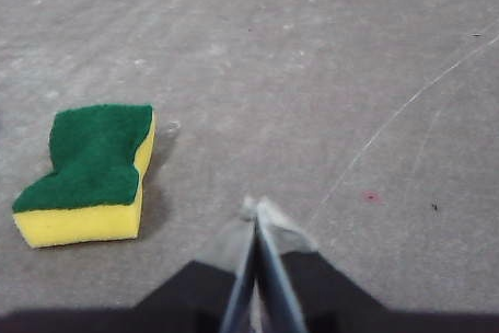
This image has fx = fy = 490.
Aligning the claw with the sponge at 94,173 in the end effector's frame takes 94 millimeters to the left and 61 millimeters down.
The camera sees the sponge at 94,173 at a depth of 288 millimeters.
